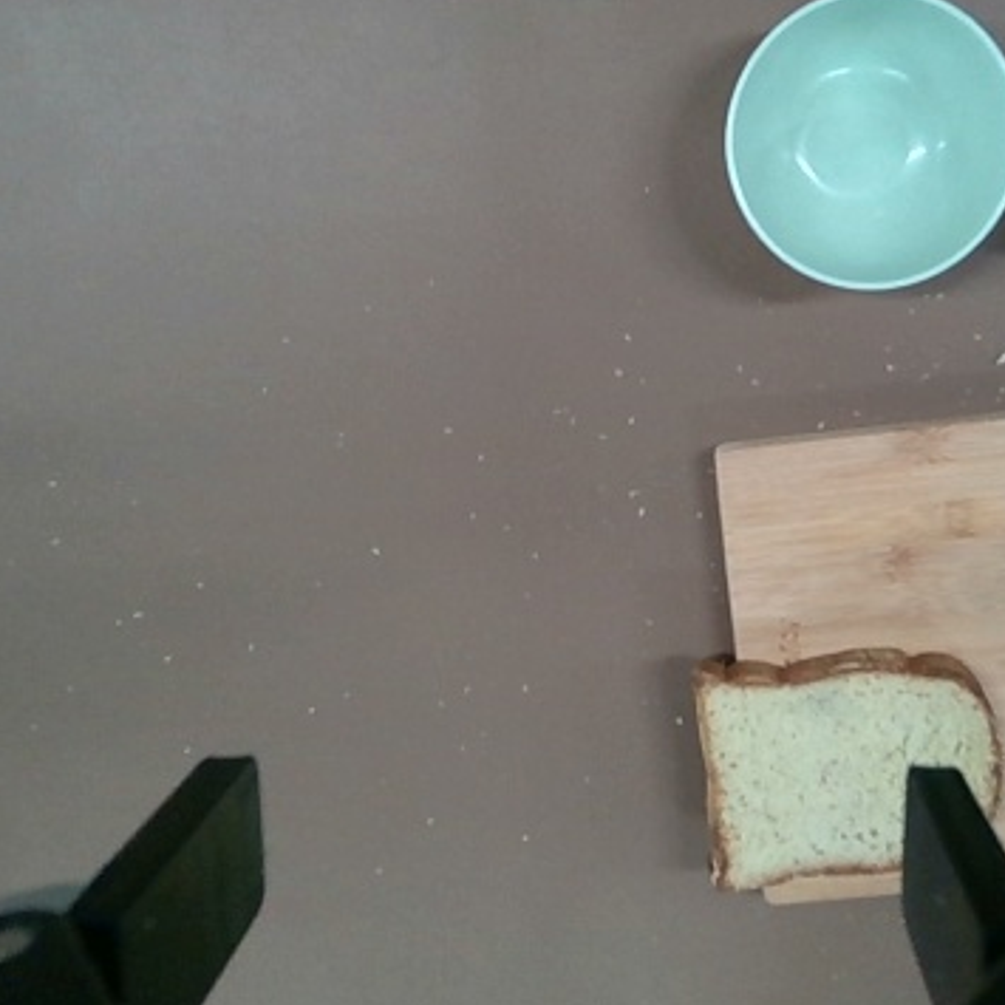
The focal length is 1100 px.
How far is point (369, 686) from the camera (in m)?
0.551
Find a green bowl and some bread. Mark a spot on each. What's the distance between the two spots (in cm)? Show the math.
Green bowl: at (876, 140), depth ~ 47.7 cm
Bread: at (842, 768), depth ~ 51.8 cm
Gap in the image plane ~ 28.8 cm
Depth gap = 51.8 - 47.7 = 4.1 cm
Total distance = sqrt(gap in the image plane**2 + depth gap**2) = sqrt(28.8**2 + 4.1**2) = 29.1 cm
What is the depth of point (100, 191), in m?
0.509
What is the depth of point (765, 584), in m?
0.521
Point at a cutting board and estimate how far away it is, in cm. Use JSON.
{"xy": [995, 559], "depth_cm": 51.5}
